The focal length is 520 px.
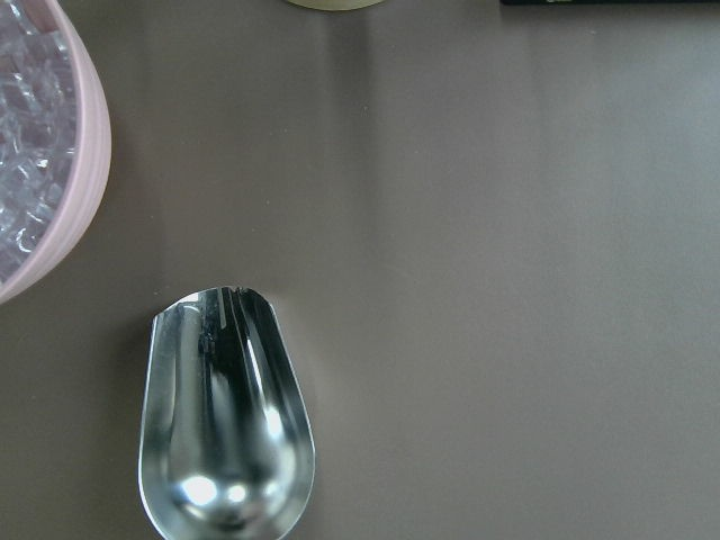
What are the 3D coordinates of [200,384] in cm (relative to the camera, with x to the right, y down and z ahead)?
(-9.1, 6.6, 29.6)

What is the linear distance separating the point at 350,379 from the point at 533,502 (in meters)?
0.14

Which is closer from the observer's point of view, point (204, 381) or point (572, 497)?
point (204, 381)

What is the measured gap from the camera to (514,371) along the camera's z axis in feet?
1.07

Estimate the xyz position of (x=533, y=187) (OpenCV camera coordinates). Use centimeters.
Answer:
(10.7, -5.0, 32.3)

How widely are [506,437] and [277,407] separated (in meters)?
0.14

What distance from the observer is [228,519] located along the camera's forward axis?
0.967 ft

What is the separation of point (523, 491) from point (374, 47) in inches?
11.49

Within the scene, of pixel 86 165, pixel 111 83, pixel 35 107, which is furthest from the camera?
pixel 111 83

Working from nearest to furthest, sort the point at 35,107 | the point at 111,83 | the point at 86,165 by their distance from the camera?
the point at 86,165
the point at 35,107
the point at 111,83

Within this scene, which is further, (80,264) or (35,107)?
(80,264)

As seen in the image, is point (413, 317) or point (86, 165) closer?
point (86, 165)

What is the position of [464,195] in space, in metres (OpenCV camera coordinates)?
(0.064, -0.045, 0.323)

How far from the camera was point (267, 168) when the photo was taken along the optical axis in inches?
12.63

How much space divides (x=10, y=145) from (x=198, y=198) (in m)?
0.10

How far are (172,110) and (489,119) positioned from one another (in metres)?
0.20

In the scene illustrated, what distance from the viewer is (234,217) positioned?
0.32m

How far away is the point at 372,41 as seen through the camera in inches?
12.59

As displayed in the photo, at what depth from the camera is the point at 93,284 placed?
321 mm

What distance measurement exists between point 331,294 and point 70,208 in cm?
15.1

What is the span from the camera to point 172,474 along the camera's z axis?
0.947 ft

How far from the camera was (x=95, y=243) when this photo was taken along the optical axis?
320 mm

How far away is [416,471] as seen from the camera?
32.6cm
